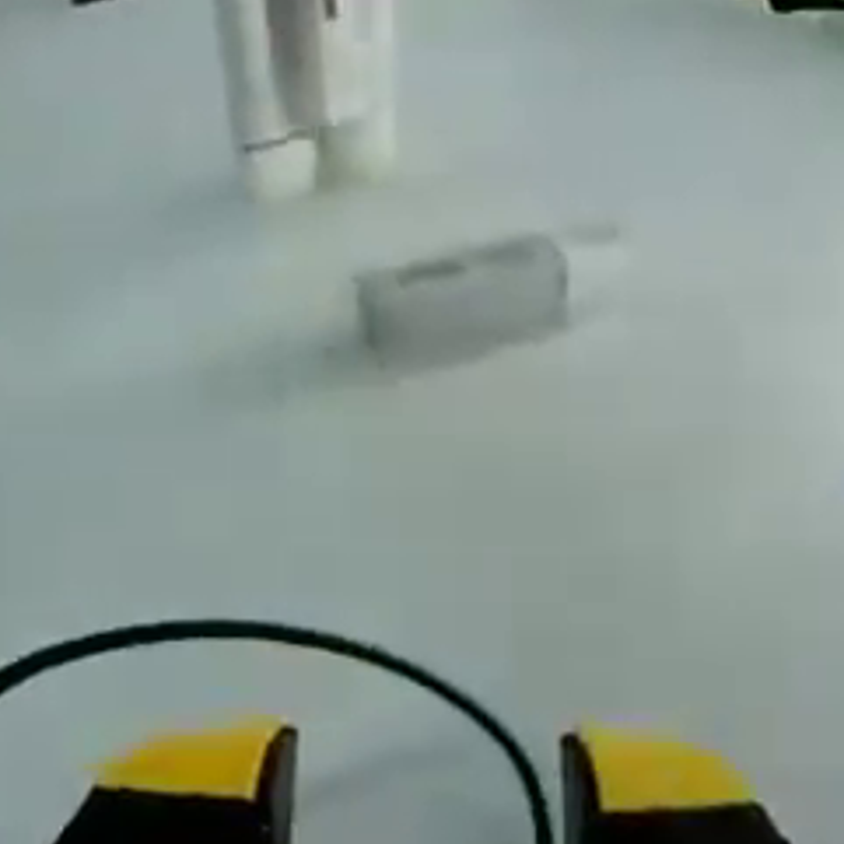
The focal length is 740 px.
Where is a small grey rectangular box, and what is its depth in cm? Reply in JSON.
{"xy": [460, 292], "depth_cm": 28.1}
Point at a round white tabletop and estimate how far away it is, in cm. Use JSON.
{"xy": [751, 429], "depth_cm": 26.3}
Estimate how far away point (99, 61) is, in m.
0.629
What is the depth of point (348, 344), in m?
0.295
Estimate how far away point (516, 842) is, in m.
0.156
